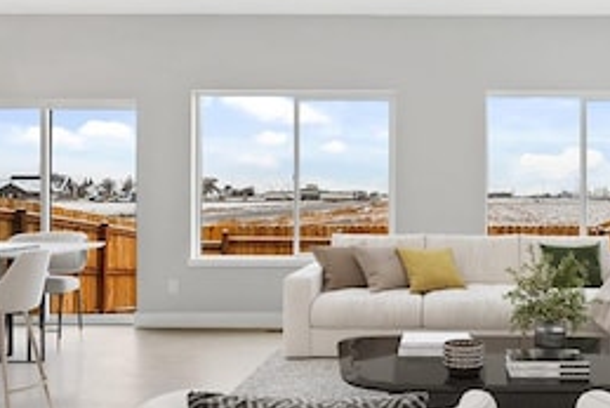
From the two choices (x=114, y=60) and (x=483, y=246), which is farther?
(x=114, y=60)

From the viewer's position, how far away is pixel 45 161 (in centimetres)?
756

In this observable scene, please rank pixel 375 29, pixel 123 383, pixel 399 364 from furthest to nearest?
pixel 375 29
pixel 123 383
pixel 399 364

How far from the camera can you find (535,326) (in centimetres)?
382

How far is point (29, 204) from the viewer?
7635 mm

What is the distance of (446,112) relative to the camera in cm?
678

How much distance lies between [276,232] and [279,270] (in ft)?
1.25

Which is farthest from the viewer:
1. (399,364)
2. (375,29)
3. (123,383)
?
(375,29)

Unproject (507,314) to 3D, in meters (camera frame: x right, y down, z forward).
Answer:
(1.35, 0.74, 5.04)

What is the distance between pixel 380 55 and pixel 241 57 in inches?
48.4

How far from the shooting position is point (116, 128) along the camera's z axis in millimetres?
7429

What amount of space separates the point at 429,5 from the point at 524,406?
12.6 ft

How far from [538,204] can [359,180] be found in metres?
1.63

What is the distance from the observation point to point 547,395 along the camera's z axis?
135 inches

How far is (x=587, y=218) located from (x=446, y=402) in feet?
17.4

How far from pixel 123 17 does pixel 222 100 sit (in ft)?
3.62

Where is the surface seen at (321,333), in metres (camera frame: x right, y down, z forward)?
(0.13, 0.87, 5.32)

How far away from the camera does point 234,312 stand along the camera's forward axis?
280 inches

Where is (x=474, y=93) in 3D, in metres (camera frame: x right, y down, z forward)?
(1.50, -0.98, 6.72)

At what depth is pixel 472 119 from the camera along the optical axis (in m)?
6.74

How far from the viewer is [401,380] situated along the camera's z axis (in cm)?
348

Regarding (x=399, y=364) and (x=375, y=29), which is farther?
(x=375, y=29)

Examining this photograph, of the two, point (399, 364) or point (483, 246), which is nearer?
point (399, 364)
